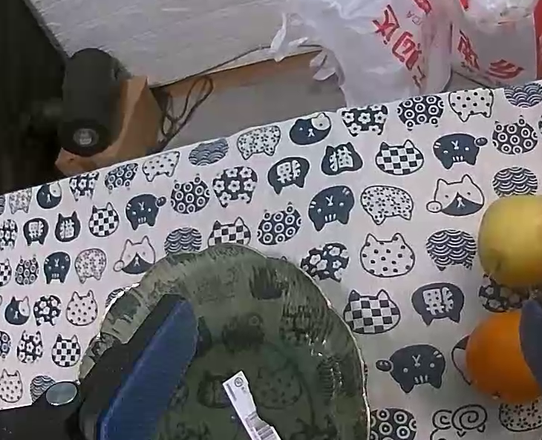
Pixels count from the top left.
**whats closer to the camera the surface at (x=453, y=94) or the surface at (x=219, y=112)**
surface at (x=453, y=94)

**whats closer to the camera the surface at (x=422, y=209) or the surface at (x=505, y=320)**
surface at (x=505, y=320)

**Give me the direct distance from the surface at (x=422, y=209) to the surface at (x=227, y=317). Measure in cm.**
18.2

**How far away does the surface at (x=227, y=317) sit from the point where this was shot in cm?**
37.4

**Find the depth of the surface at (x=119, y=326). Measure in cm.**
36.4

**Estimate how far from the lens the surface at (x=217, y=353) is. Measure in cm.**
36.3

